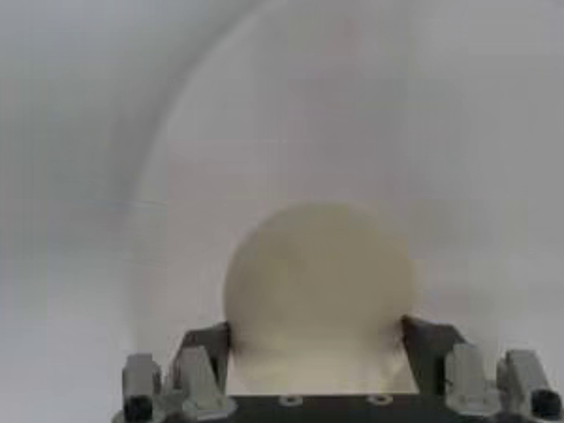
**How far is pixel x=260, y=314 to pixel x=277, y=158 in m? Number only.**
0.078

**From where this photo was taken, how far away is pixel x=386, y=79 in m? Number only.**
0.279

**Does the gap between the lens and pixel x=393, y=143 exceed 0.2 m?**
Yes

**What is the distance between the camera and pixel x=376, y=59 in m? Number only.**
0.275

**Quick one: depth of pixel x=260, y=113 in m? Number only.**
0.274

**How far does pixel x=179, y=305 lie from the point of view of this shot in m? Number only.**
0.278

**How much distance lies between pixel x=393, y=143 and pixel x=376, y=59, point to point in m? Number only.**
0.039

**i need the depth for pixel x=277, y=158
Answer in m. Number only.**
0.278

